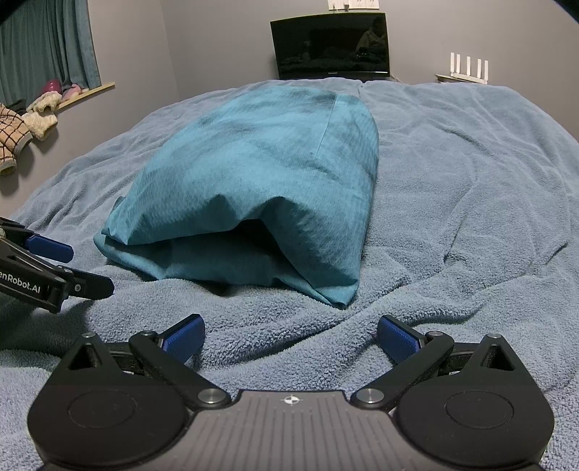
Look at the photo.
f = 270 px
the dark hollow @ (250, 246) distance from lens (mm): 201
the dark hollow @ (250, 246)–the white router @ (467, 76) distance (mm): 2165
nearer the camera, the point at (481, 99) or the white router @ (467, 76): point at (481, 99)
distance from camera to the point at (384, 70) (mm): 1564
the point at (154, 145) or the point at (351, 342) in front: point at (351, 342)
